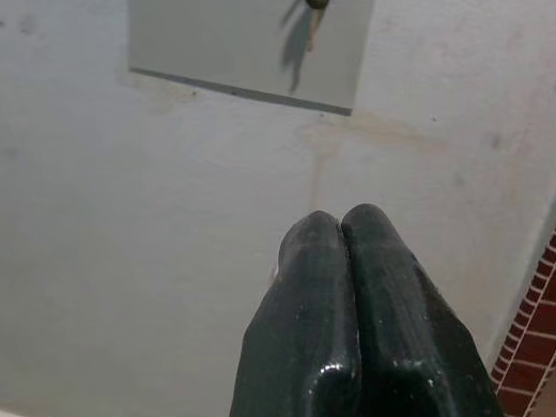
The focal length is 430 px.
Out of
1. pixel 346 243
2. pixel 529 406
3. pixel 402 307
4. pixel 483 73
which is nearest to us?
pixel 402 307

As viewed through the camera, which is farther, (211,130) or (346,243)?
(211,130)

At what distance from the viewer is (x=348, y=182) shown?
584mm

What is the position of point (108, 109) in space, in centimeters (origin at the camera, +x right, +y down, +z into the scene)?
(-23.8, -13.9, 63.2)

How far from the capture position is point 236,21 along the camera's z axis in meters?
0.539

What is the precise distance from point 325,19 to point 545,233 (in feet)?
1.269

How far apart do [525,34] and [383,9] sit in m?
0.161

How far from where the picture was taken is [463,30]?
1.602 feet

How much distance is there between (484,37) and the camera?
487 millimetres

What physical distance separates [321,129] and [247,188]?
5.35 inches

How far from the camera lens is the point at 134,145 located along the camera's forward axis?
644 millimetres

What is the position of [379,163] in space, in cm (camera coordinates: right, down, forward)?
(13.1, -5.9, 56.5)

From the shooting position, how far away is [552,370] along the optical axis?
1.962ft

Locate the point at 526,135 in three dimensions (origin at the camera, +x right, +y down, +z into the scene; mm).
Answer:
(299, -88, 514)

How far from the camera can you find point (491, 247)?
57.3cm

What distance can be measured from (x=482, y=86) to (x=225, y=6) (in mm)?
322

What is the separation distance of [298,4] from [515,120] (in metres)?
0.292

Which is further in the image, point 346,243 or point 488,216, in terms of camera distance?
point 488,216

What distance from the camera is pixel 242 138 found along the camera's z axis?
59.8cm

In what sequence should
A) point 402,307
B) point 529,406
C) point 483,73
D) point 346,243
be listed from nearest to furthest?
point 402,307, point 346,243, point 483,73, point 529,406

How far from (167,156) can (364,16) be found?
1.068 feet

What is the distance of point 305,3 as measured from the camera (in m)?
0.511

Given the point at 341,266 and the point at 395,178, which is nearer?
the point at 341,266
